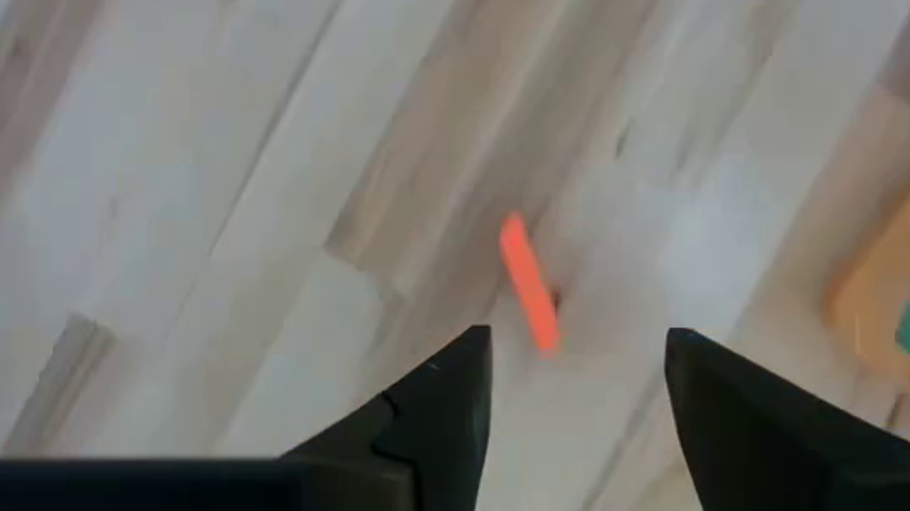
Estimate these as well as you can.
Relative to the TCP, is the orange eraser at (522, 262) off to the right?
No
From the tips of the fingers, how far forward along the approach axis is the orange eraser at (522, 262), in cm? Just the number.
12.6
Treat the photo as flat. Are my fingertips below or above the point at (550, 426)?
Above
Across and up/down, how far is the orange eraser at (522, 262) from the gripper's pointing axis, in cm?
left 1.4 and down 3.1
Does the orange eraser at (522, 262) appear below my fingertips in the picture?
No
